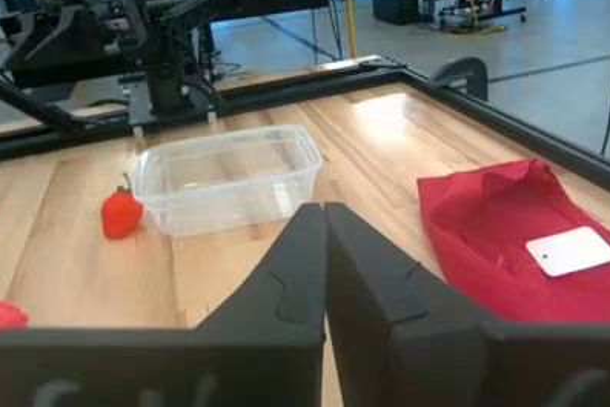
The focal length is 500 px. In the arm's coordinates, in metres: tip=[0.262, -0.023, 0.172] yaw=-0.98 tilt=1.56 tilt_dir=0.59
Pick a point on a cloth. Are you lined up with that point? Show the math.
Cloth: pixel (500, 206)
Where the gripper would land if lowered straight down: below the picture
Offset right in the picture ~ 0.142 m
Offset up in the picture ~ 0.249 m
Picture right, in the arm's axes = (cos(yaw), sin(yaw)) = (cos(-0.98), sin(-0.98)) = (0.557, -0.830)
Picture up, in the arm's axes = (-sin(yaw), cos(yaw)) = (0.830, 0.557)
Move = offset right * picture right + offset up * picture up = 0.142 * (0.557, -0.830) + 0.249 * (0.830, 0.557) = (0.286, 0.021) m
New position = tip + move = (0.262, -0.023) + (0.286, 0.021) = (0.548, -0.002) m
Distance to move = sqrt(0.286**2 + 0.021**2) = 0.287 m
Lined up (within 0.02 m)? 0.287 >= 0.02, so no
